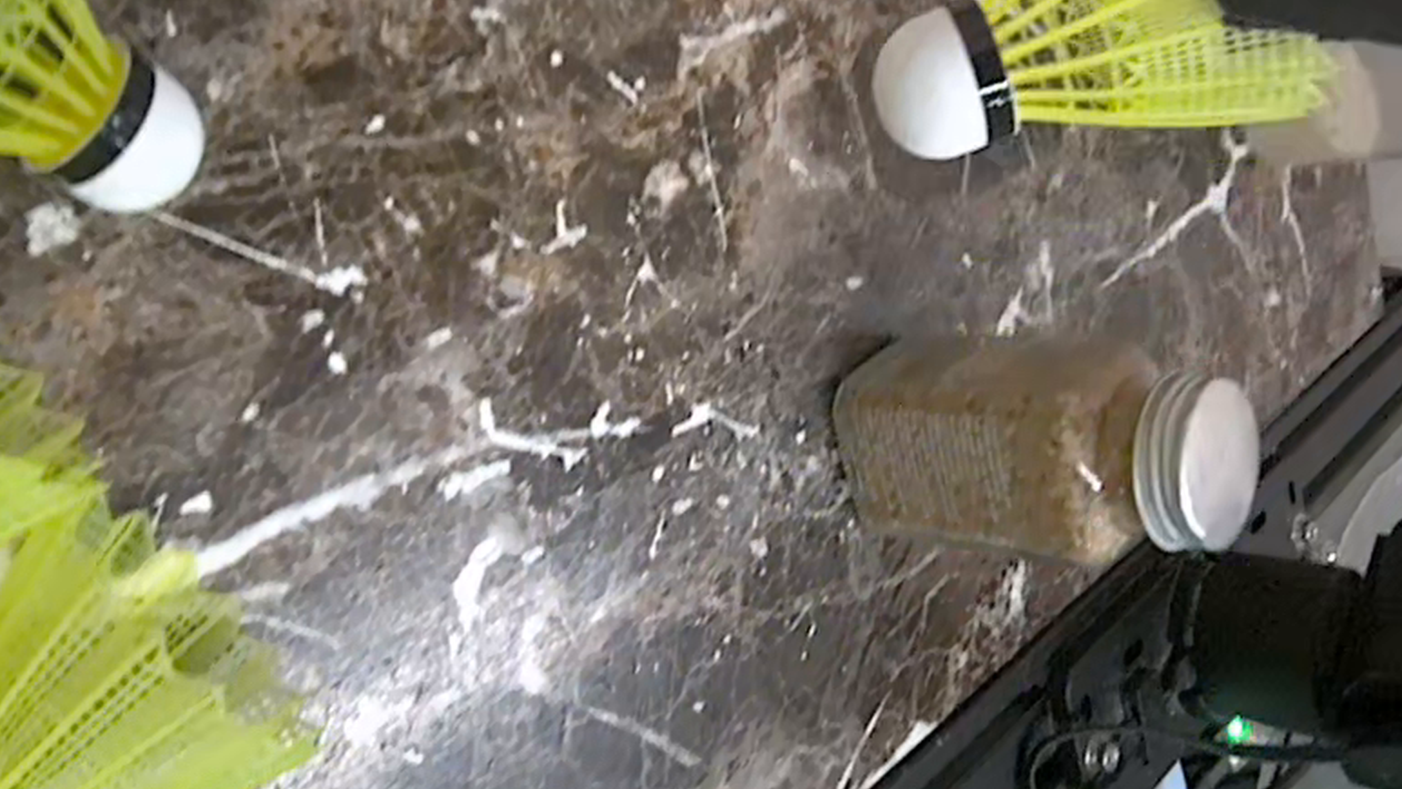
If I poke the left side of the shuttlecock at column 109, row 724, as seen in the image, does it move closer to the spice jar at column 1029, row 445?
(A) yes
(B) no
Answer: (A) yes
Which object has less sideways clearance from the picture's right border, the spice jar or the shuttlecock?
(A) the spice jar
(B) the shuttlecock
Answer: (A) the spice jar
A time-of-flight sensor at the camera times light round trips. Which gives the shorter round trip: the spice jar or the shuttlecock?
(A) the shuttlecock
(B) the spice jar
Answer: (A) the shuttlecock
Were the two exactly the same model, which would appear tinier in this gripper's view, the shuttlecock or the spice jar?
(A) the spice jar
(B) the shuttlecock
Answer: (A) the spice jar
